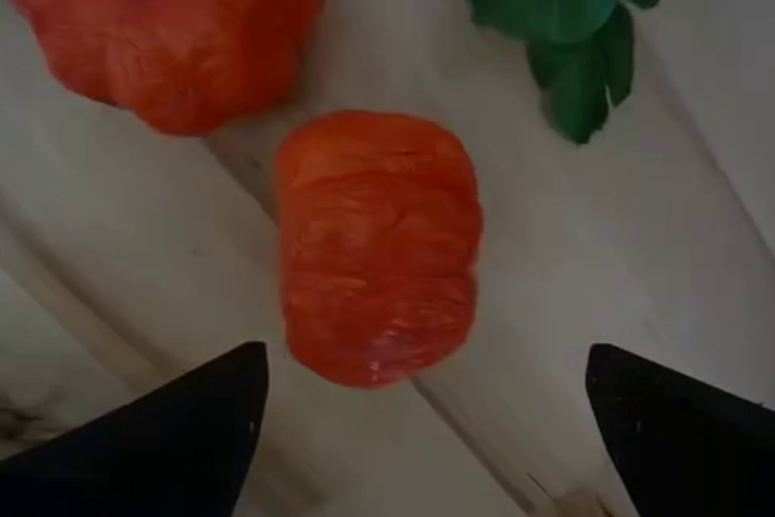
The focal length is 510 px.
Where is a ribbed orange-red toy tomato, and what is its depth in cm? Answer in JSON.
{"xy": [375, 244], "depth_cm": 12.1}
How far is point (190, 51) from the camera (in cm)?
12.2
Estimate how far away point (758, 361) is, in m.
0.201
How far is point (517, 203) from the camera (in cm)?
18.5
